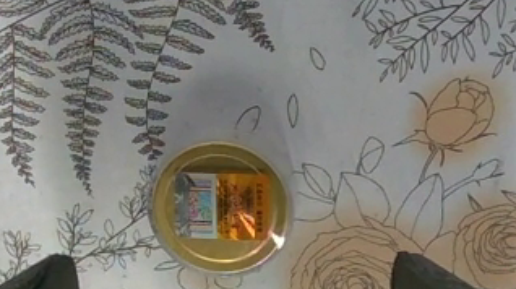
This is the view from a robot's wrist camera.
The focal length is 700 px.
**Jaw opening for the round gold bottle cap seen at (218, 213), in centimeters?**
Approx. 3.7 cm.

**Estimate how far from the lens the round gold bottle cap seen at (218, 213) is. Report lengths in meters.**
Approx. 0.186 m.

